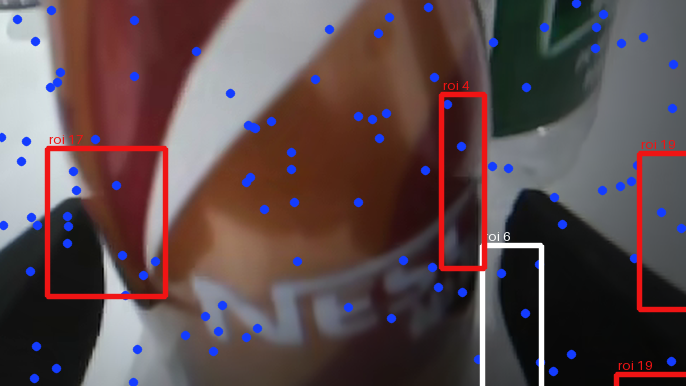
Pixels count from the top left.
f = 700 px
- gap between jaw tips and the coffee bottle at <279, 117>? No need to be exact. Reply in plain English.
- Around 0.05 metres to the coffee bottle at <279, 117>.
